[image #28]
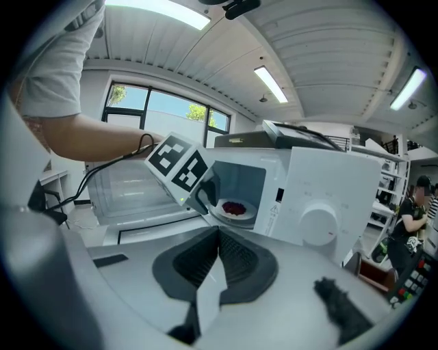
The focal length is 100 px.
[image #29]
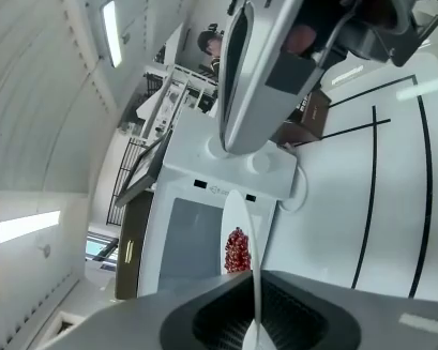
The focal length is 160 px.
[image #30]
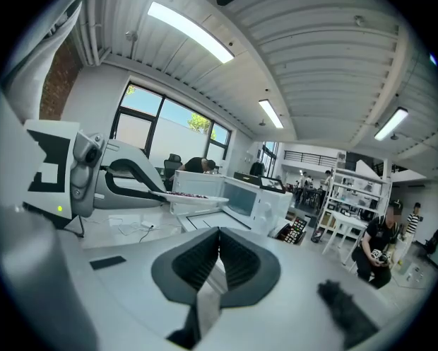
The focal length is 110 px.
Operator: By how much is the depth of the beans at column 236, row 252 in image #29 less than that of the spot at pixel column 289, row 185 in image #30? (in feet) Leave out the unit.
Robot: 13.8
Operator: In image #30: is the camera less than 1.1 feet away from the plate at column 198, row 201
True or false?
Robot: True.
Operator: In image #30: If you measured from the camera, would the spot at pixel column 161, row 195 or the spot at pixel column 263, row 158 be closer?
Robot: spot at pixel column 161, row 195
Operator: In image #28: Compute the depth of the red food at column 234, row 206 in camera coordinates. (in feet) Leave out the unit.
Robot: 1.2
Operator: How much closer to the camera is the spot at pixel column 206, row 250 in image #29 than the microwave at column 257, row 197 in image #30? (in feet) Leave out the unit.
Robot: 0.9
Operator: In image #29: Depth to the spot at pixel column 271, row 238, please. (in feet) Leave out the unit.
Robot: 1.1
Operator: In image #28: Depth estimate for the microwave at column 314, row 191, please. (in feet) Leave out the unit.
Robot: 0.3
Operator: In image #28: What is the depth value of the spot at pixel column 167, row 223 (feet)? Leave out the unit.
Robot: 1.0
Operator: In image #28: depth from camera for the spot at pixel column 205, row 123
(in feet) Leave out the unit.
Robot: 8.9
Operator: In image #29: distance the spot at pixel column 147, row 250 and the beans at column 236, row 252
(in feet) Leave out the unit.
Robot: 0.6
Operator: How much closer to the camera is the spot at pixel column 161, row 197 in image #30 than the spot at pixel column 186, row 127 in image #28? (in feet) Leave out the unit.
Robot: 7.5
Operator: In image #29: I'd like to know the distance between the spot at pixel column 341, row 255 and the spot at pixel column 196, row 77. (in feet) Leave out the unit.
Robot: 15.3
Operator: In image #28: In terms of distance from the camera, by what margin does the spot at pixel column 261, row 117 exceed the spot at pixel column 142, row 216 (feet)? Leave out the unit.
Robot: 9.7
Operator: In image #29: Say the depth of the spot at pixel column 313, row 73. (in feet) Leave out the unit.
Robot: 0.2
